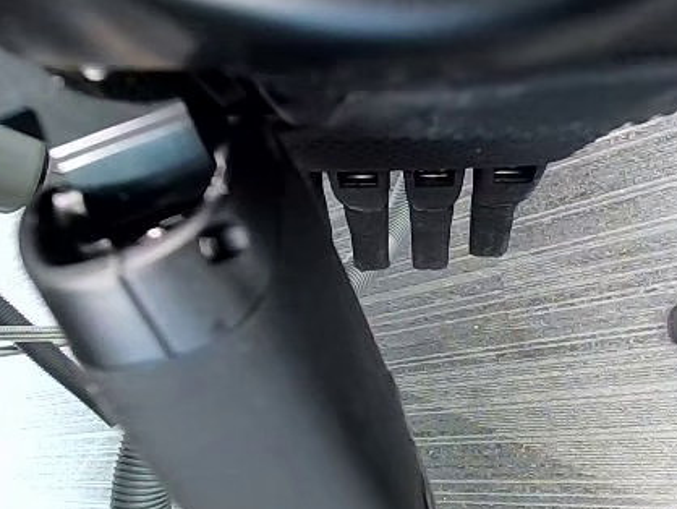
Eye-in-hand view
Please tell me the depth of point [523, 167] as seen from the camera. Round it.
5 in
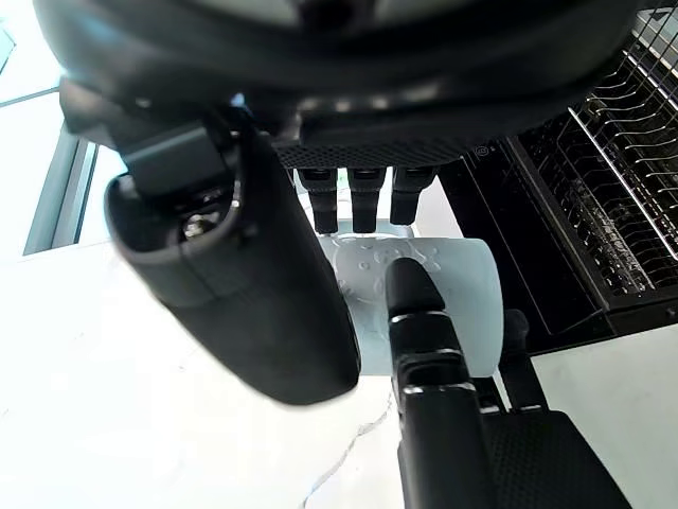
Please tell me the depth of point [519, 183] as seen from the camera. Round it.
15 in
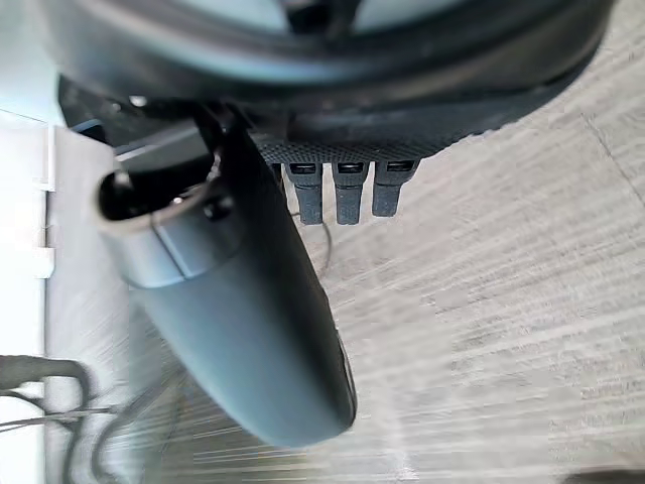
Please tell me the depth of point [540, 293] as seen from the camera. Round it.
20 in
